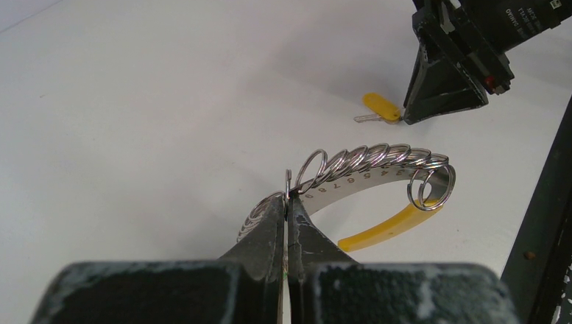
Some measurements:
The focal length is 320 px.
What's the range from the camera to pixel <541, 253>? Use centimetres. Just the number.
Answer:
27.1
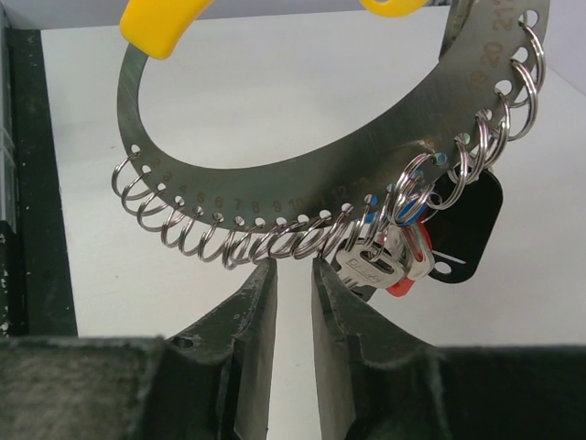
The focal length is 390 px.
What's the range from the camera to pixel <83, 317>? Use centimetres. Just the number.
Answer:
27.9
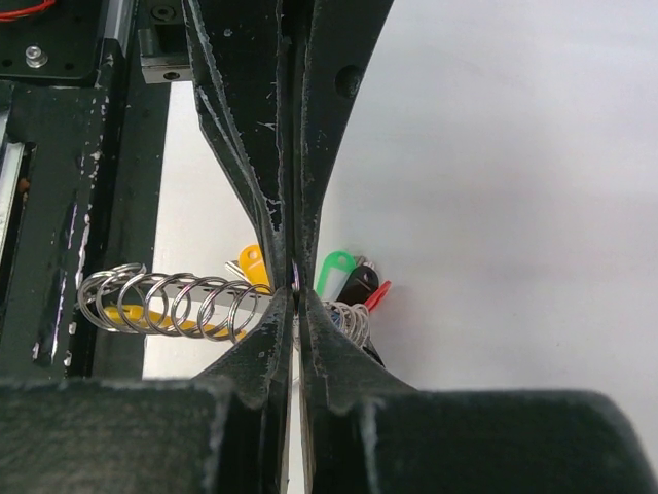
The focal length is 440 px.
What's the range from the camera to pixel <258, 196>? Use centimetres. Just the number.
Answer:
13.4
